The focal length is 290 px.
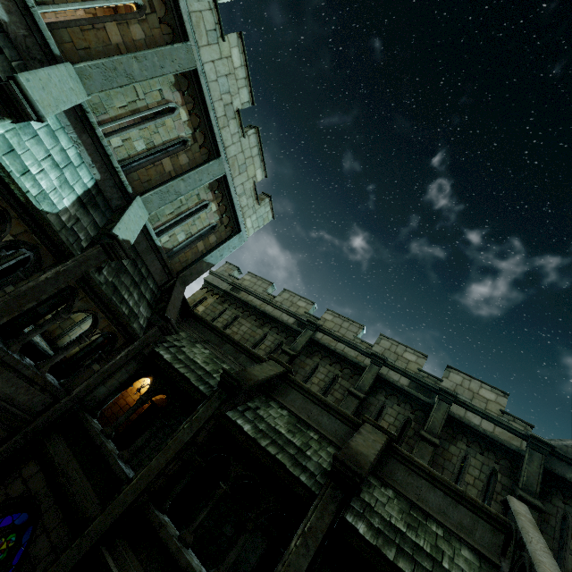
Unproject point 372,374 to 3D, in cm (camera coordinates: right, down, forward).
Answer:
(370, 378, 1227)

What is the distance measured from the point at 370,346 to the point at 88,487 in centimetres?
1101

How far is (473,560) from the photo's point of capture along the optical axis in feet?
18.7

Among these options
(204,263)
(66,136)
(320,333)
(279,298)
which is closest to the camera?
(66,136)

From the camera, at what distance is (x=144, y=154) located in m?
8.49

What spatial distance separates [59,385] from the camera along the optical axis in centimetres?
790

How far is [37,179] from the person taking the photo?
5945mm

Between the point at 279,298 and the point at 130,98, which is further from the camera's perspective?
the point at 279,298

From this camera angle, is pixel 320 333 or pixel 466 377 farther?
pixel 320 333

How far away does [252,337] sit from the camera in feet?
48.8

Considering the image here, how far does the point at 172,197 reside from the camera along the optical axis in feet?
31.1

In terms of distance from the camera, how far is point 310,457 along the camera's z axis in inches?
276

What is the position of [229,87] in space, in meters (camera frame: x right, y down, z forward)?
(-1.91, -6.71, 9.65)

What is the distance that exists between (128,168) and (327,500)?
9847mm

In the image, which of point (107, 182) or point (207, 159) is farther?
point (207, 159)

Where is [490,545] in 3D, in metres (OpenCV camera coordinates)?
(4.35, 5.52, 6.09)

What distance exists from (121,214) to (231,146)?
4.77 meters

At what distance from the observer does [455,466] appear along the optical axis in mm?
9805

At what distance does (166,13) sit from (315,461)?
12188 mm

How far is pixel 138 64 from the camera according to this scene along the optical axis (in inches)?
292

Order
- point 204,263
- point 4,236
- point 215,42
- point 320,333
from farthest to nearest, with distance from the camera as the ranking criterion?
point 320,333, point 204,263, point 215,42, point 4,236

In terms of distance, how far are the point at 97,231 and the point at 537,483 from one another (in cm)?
1498

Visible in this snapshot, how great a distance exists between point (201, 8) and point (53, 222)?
7289mm
